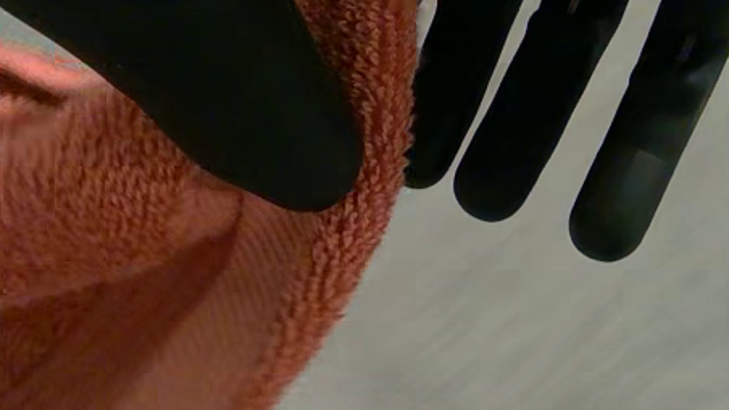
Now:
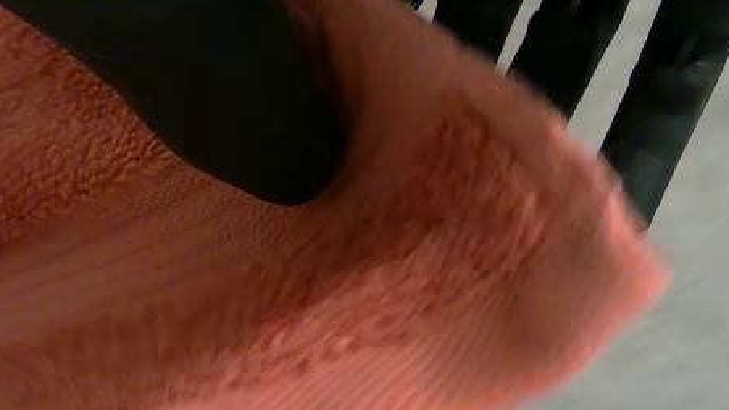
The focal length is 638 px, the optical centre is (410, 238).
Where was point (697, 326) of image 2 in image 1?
[515, 286]
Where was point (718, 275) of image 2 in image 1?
[524, 234]
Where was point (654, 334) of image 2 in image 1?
[478, 302]
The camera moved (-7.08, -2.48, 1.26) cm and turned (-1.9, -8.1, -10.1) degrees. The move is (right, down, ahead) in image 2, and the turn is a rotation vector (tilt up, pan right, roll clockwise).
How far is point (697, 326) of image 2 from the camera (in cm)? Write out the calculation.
In image 1: (515, 286)
Lens distortion: small
With the camera's turn undone = (515, 286) rotated by (1.9, 8.1, 10.1) degrees = (601, 292)
Disparity in x = 601 - 697 = -96 px
Pixels from centre = 601 - 410 = 191 px
Depth = (focal length * move right - pixels from centre * move ahead) / disparity = (638 * (-7.08) - 191 * 1.26) / (-96) = (-4517.04 - 240.66) / (-96) = -4757.7 / (-96) = 49.6 cm
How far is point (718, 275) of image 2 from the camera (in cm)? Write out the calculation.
In image 1: (524, 234)
Lens distortion: small
With the camera's turn undone = (524, 234) rotated by (1.9, 8.1, 10.1) degrees = (620, 241)
Disparity in x = 620 - 718 = -98 px
Pixels from centre = 620 - 410 = 210 px
Depth = (focal length * move right - pixels from centre * move ahead) / disparity = (638 * (-7.08) - 210 * 1.26) / (-98) = (-4517.04 - 264.6) / (-98) = -4781.64 / (-98) = 48.8 cm
